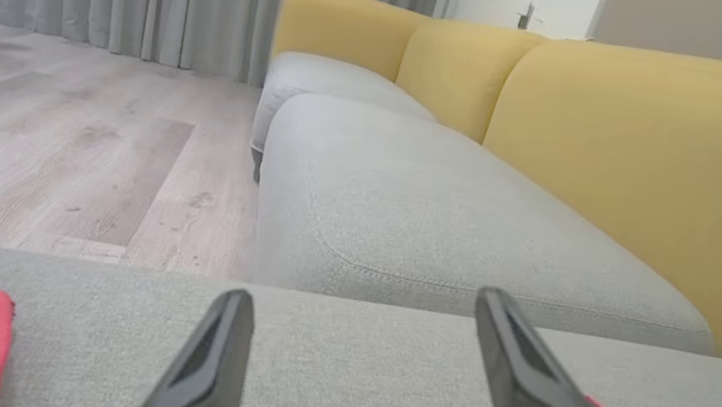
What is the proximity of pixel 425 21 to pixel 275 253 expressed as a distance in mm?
2190

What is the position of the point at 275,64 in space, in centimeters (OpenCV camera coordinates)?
(-33.7, -54.5, 229.4)

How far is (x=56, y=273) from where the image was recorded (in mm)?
347

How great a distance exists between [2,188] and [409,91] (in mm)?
1656

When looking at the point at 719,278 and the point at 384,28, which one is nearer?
the point at 719,278

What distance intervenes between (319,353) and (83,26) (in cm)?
352.5

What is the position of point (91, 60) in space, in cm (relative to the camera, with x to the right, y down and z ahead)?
(-137.5, -72.7, 292.9)

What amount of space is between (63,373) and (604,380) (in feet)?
1.11

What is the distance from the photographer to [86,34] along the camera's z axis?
330.2 centimetres

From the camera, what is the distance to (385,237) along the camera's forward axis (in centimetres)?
63.5

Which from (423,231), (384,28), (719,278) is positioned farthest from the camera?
(384,28)

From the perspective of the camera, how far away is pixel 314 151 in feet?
3.13

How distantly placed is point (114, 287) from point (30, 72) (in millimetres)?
2411

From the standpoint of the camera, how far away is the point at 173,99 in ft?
8.55

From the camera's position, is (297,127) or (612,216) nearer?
(612,216)

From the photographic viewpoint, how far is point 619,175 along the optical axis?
3.454 feet

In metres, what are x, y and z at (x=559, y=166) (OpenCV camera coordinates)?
(0.441, -0.079, 1.256)

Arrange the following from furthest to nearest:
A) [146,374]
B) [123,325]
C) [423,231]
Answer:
1. [423,231]
2. [123,325]
3. [146,374]

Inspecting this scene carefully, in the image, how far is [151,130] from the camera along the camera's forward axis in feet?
6.71

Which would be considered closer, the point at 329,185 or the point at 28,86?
the point at 329,185

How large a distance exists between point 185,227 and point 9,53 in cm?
183.5

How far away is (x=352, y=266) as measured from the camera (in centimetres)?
59.3

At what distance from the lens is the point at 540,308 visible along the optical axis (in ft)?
2.05
